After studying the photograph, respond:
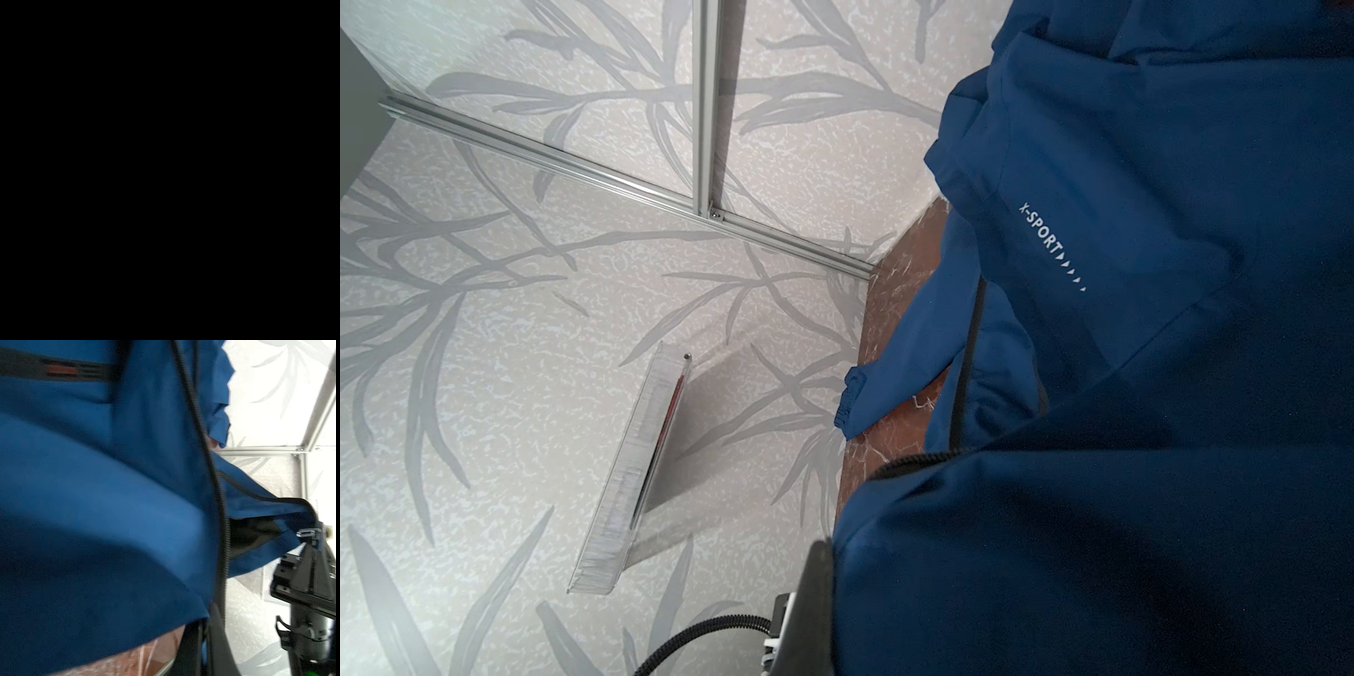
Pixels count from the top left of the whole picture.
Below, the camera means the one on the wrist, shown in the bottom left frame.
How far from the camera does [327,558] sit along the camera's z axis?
0.202 metres

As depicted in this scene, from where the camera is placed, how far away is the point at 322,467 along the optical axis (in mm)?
712

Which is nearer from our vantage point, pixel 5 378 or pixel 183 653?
pixel 183 653

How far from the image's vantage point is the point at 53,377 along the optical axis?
144 mm

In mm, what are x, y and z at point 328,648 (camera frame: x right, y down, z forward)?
(210, 172, 215)

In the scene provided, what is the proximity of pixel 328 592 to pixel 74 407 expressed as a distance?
301mm

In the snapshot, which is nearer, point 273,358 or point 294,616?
point 294,616

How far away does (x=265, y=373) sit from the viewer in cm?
54.3

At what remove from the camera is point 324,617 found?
20.3 centimetres

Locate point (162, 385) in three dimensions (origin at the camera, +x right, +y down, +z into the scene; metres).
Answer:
(-0.003, -0.090, 0.152)

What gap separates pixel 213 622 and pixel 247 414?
0.782m

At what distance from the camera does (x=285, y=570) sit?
252 millimetres

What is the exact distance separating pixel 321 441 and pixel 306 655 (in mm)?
793

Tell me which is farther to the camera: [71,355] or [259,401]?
[259,401]

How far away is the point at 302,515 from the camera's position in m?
0.207

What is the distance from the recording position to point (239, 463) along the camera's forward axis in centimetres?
85.8

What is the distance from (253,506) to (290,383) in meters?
0.568
